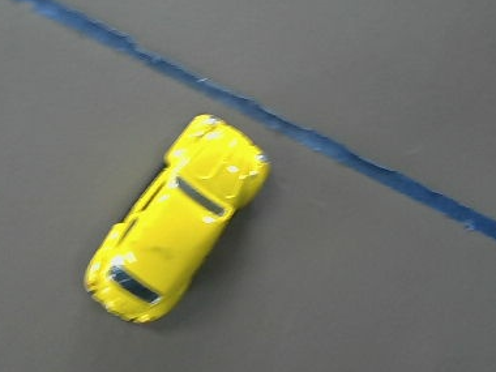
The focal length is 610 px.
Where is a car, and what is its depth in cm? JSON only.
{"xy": [142, 268], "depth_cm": 28.8}
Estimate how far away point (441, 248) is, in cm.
34.1
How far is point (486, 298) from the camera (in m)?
0.344
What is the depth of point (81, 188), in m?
0.310
